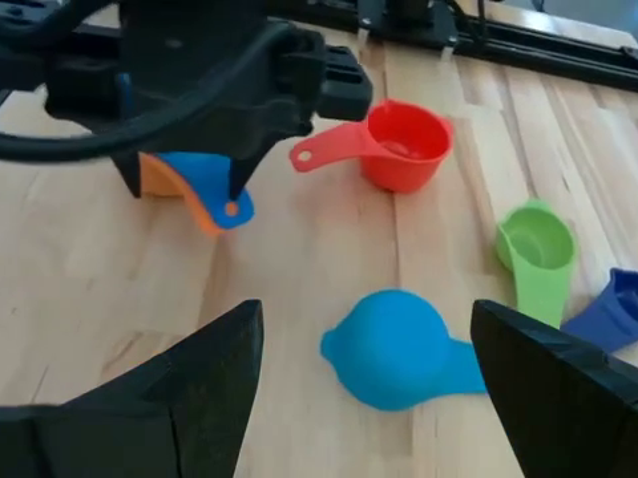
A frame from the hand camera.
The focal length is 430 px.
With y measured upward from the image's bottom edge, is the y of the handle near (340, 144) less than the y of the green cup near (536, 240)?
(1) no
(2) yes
1
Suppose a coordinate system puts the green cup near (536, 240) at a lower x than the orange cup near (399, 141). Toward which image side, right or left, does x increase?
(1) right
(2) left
2
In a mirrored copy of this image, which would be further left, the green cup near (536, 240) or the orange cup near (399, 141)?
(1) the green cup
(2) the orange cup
1
